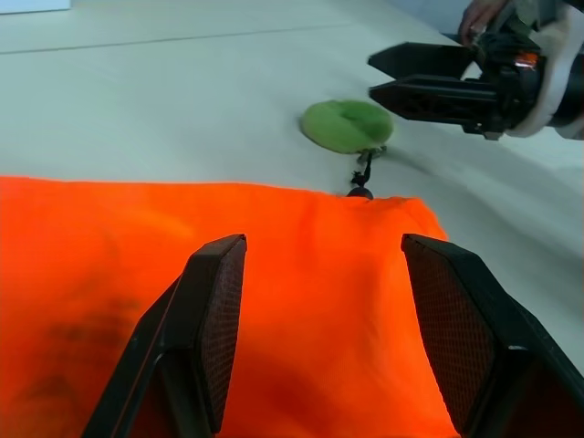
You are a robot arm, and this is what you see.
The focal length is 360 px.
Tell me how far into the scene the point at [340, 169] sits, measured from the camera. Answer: 258 mm
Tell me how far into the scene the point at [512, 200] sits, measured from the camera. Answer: 301 mm
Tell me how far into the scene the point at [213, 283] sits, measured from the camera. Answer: 72 mm
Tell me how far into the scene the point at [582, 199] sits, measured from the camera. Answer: 344 mm
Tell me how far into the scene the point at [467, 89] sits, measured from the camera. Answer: 214 mm
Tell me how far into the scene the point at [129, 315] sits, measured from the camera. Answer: 124 mm
